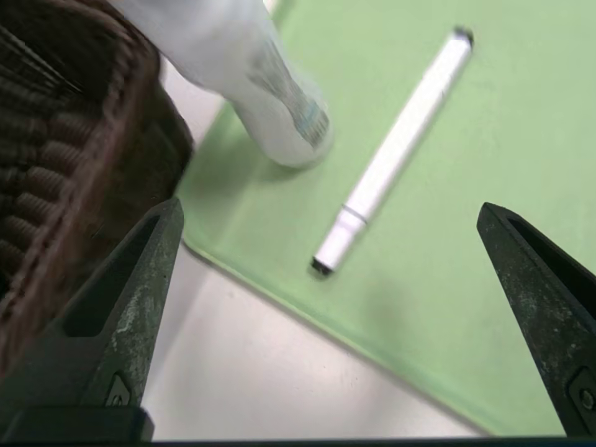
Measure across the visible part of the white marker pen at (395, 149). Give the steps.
Real size ≈ 15.1 cm
Edges: (319, 271), (469, 31)
Size in pixels = √((469 − 319)² + (271 − 31)²) = 283 px
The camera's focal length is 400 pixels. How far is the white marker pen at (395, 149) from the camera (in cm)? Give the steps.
Distance = focal length × real size / size in pixels = 400 × 15.1 / 283 = 21.3 cm
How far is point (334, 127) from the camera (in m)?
0.241
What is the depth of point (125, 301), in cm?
8.2
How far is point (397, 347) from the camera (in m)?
0.205
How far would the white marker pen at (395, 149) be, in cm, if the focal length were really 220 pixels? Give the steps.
Distance = focal length × real size / size in pixels = 220 × 15.1 / 283 = 11.7 cm
